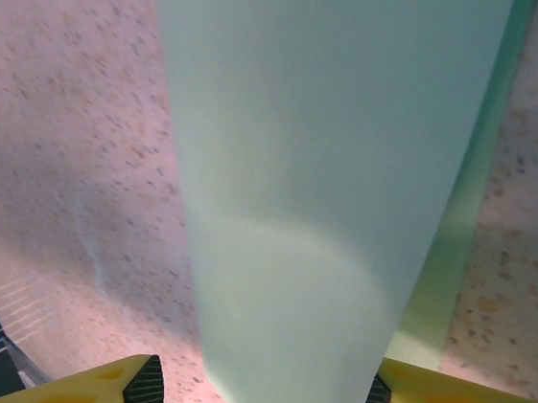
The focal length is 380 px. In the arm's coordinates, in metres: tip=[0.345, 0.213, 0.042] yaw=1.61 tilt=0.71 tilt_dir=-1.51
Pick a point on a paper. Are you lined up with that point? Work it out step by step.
Paper: at (325, 190)
Where the gripper would land if it went straight down: (325, 307)
Error right in the image ≈ -0.003 m
Error up in the image ≈ 0.037 m
Image right, in the arm's axes = (cos(yaw), sin(yaw)) = (cos(1.61), sin(1.61)) = (-0.039, 0.999)
Image up, in the arm's axes = (-sin(yaw), cos(yaw)) = (-0.999, -0.039)
Move = error right × image right + error up × image up = -0.003 × (-0.039, 0.999) + 0.037 × (-0.999, -0.039) = (-0.037, -0.004) m
Goal = tip + move = (0.345, 0.213) + (-0.037, -0.004) = (0.308, 0.209) m
Distance to move = √((-0.037)² + (-0.004)²) = 0.037 m
Lined up (within 0.02 m)? 0.037 ≥ 0.02, so no
